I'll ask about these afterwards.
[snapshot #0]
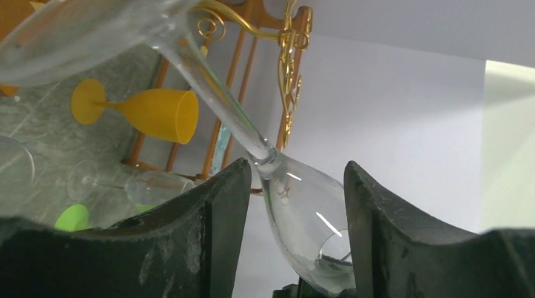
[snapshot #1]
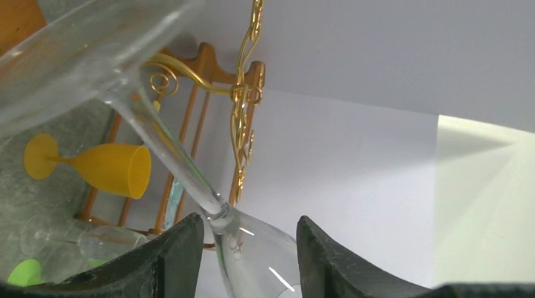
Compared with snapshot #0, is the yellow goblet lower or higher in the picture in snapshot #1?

Lower

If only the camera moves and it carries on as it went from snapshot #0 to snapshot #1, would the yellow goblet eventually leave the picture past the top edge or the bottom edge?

The bottom edge

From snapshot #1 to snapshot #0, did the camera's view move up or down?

Down

